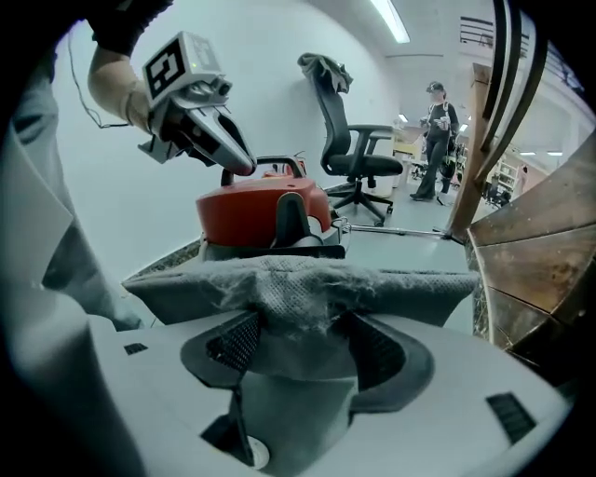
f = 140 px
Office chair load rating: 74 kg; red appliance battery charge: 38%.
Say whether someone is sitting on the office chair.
No, nobody is sitting there.

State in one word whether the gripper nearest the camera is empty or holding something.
Holding

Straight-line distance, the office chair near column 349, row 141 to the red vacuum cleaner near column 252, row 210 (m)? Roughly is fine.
1.37 metres

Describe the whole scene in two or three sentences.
In the foreground, a gripper has a piece of fuzzy grey fabric between its dark fingers, while a second gripper with a marker cube reaches towards a red appliance with a handle. Behind them, a dark office chair stands by a pale wall with some cloth draped over its top. A person in dark clothes stands further back in the room, and wooden furniture is on the right.

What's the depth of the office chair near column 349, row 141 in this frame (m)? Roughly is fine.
1.09 metres

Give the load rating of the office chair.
74 kg

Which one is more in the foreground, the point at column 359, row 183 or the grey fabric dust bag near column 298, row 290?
the grey fabric dust bag near column 298, row 290

